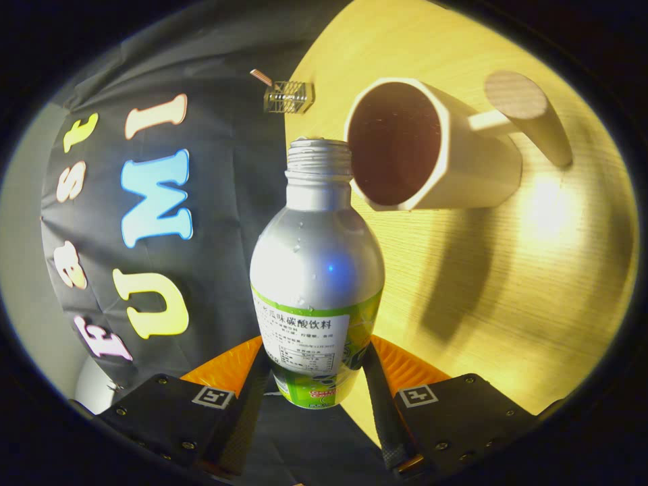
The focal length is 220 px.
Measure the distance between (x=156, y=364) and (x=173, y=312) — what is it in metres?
0.344

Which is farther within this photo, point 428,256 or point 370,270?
point 428,256

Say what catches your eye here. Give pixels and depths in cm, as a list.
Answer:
- bottle [316,269]: 7.6 cm
- worktop [487,283]: 16.4 cm

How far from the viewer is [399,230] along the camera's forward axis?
273mm

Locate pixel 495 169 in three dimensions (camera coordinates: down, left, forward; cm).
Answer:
(-5.3, -10.5, 9.7)

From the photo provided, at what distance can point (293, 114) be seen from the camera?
561 millimetres

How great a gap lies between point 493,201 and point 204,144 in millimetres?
812

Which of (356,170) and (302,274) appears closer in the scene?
(302,274)

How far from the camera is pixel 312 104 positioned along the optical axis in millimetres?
440

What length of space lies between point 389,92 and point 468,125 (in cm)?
6.1

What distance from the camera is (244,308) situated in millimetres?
713

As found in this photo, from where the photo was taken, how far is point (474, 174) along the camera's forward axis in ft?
0.301

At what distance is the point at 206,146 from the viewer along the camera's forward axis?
621 millimetres

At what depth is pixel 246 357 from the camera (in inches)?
4.15

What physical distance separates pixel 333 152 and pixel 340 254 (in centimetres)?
4.5

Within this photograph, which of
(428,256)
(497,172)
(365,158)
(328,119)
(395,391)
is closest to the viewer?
(395,391)

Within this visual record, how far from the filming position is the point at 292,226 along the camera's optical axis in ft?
0.271

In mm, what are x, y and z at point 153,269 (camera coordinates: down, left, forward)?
(98, 583, 589)
